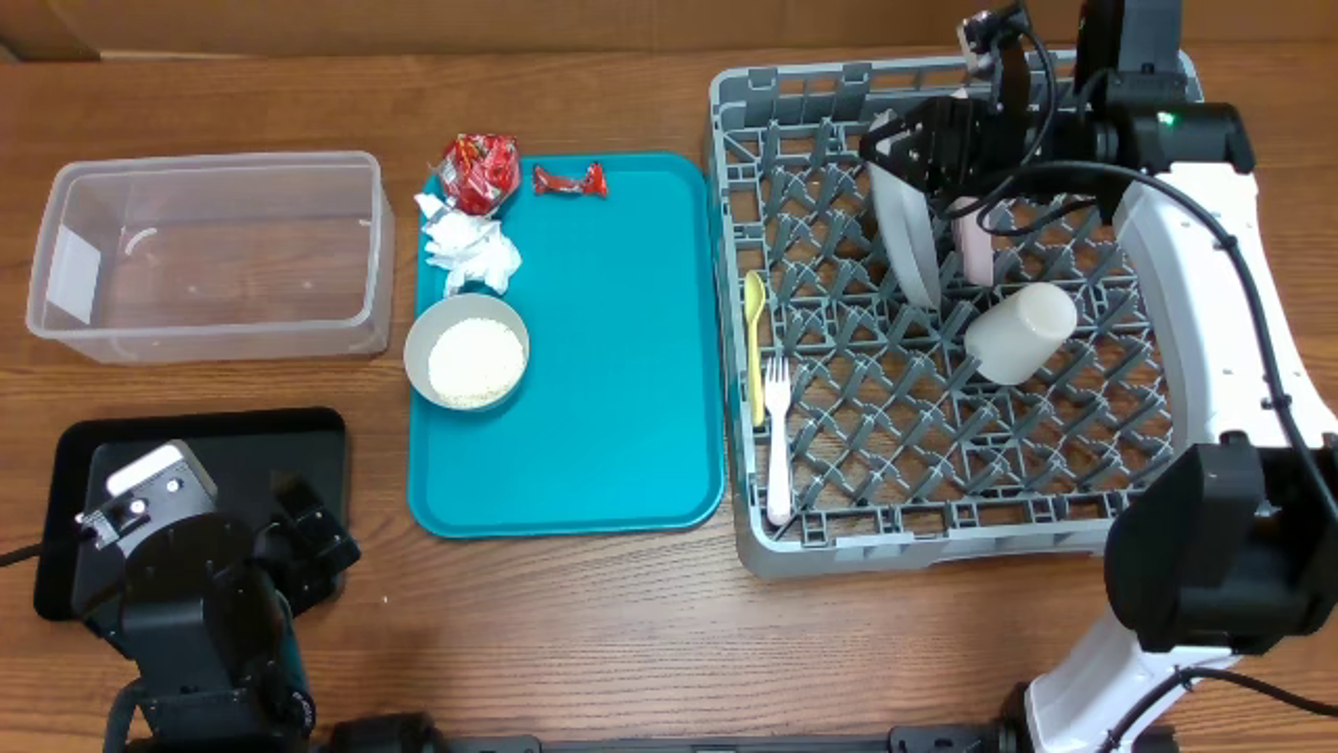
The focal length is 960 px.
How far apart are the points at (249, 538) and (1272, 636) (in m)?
0.514
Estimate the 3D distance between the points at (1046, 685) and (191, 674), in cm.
53.9
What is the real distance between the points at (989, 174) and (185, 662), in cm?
58.2
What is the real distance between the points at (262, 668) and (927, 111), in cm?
55.4
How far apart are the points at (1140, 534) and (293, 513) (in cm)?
47.9
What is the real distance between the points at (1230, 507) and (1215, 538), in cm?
2.0
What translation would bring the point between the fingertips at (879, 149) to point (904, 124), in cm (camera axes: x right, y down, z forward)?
0.6, -0.5, -5.6
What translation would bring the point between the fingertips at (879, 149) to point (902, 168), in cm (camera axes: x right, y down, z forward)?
0.6, 2.6, -5.1
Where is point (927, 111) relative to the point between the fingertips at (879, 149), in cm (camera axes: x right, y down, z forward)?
1.7, -0.8, -7.9
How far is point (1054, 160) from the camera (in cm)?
65.6
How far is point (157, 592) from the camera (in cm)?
42.0
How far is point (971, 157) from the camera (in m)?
0.675
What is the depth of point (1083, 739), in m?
0.633
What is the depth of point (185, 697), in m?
0.430
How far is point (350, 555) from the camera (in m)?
0.601
